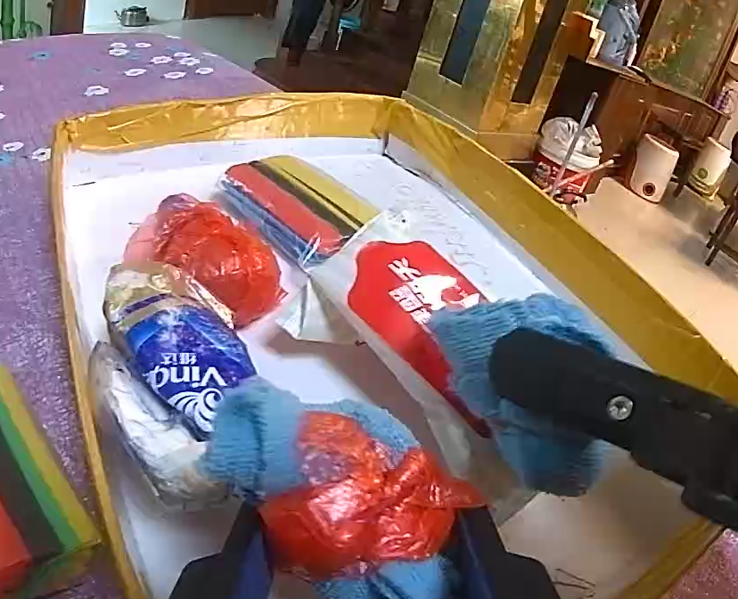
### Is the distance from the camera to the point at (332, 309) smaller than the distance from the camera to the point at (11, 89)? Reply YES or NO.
YES

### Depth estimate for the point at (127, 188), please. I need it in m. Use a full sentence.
From the lens, the point at (127, 188) is about 0.282 m away.

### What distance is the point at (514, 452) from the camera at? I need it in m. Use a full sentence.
The point at (514, 452) appears at a camera distance of 0.132 m.

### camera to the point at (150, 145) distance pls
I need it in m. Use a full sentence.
From the viewpoint of this photo, the point at (150, 145) is 0.290 m away.

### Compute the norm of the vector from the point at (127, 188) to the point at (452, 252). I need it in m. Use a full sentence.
The actual distance between the point at (127, 188) and the point at (452, 252) is close to 0.183 m.

